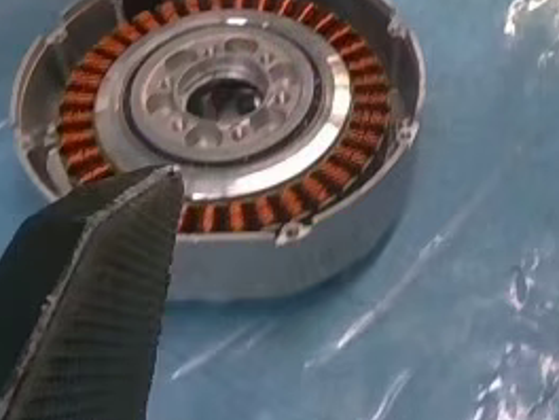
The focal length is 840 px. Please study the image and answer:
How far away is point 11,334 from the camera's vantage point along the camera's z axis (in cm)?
7.1

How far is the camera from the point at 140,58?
0.677ft

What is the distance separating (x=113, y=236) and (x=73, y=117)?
0.123 metres

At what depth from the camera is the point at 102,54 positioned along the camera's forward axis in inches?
8.37

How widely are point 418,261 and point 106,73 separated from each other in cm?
8.8

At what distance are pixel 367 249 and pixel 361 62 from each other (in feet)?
0.147

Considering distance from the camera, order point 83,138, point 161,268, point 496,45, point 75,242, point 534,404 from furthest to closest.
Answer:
point 496,45
point 83,138
point 534,404
point 161,268
point 75,242

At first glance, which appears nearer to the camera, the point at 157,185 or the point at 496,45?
the point at 157,185

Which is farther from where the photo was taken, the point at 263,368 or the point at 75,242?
the point at 263,368

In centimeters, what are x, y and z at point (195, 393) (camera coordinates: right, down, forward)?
(-1.7, 3.8, 18.5)

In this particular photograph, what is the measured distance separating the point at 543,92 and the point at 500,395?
0.296ft

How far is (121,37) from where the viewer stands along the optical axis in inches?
8.43

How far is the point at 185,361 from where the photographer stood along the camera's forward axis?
0.620ft

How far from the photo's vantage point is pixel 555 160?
0.212m

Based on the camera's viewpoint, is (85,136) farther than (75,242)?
Yes

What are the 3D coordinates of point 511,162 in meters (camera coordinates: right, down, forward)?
(0.060, -0.012, 0.213)

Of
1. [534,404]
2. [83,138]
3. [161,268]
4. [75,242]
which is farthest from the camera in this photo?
[83,138]

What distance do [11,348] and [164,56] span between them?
0.144 meters

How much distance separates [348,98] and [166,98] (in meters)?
0.043

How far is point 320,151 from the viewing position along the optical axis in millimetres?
187

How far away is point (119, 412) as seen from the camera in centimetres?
8.7

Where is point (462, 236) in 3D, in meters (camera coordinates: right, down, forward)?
(0.044, 0.006, 0.201)

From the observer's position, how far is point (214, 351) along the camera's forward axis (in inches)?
7.46
